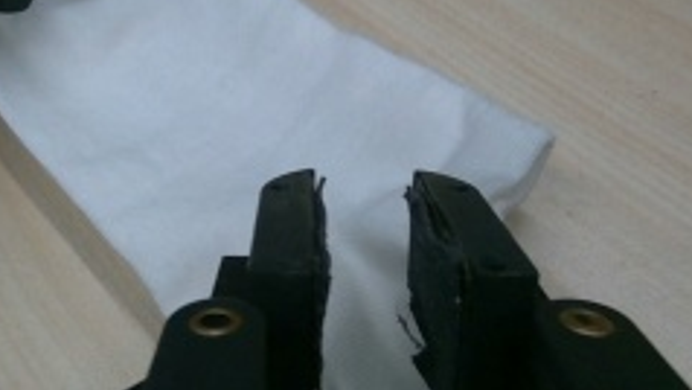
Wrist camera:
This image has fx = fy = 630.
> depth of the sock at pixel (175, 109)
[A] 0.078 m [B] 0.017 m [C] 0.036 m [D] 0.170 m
[D]
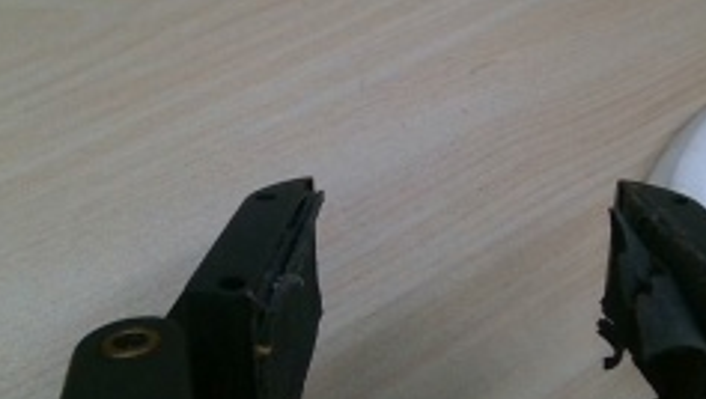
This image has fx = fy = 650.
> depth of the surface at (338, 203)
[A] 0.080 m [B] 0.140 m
[B]
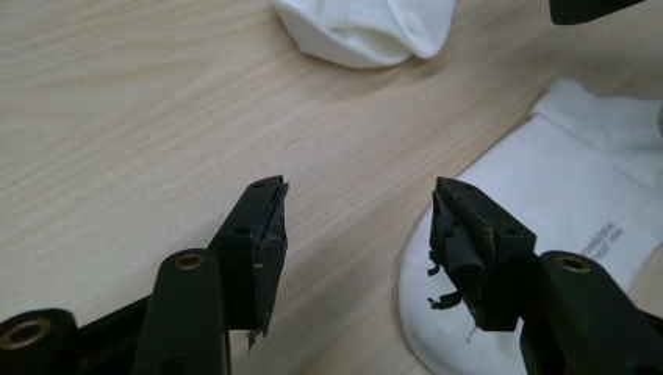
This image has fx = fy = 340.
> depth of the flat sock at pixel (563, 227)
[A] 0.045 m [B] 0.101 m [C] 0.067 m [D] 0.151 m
[D]
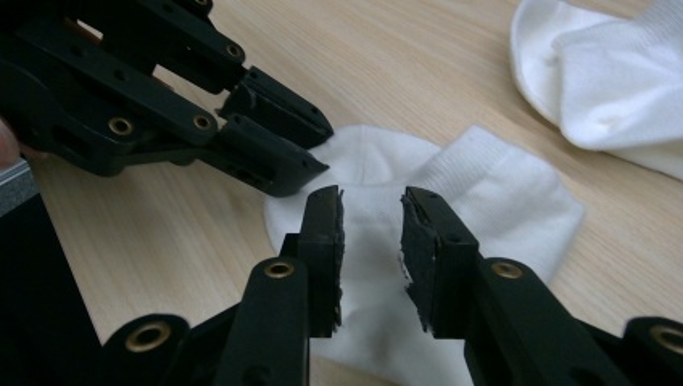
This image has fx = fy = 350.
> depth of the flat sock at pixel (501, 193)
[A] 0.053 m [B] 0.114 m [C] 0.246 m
[B]
